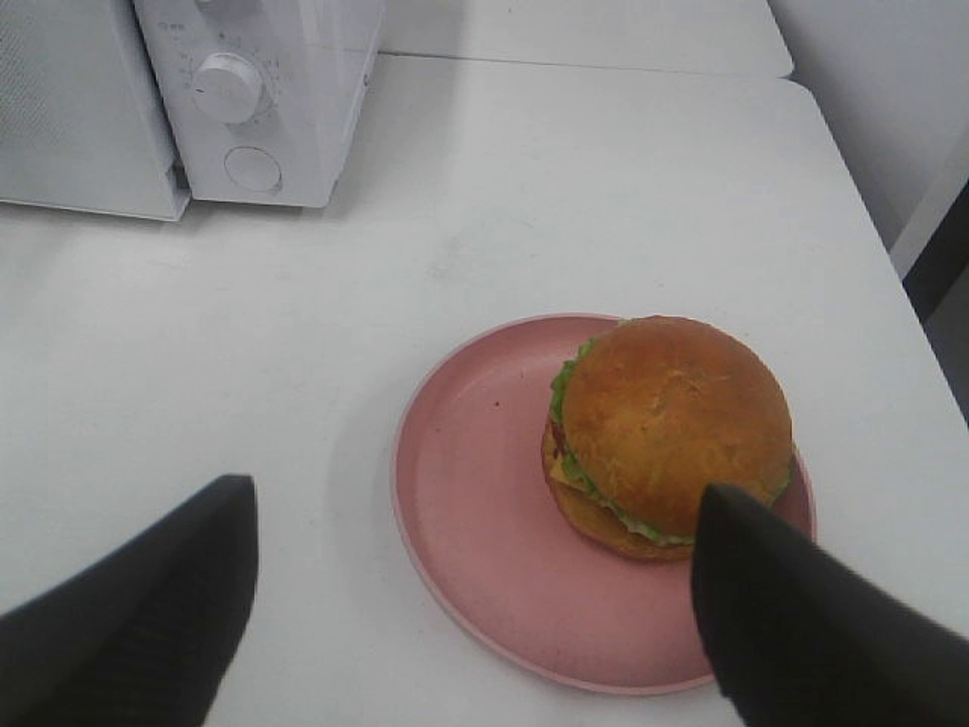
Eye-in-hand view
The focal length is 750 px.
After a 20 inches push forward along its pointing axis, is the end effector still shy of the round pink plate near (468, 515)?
No

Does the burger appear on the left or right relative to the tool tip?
Right

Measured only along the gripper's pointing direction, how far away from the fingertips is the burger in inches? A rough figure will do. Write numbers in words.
Seven inches

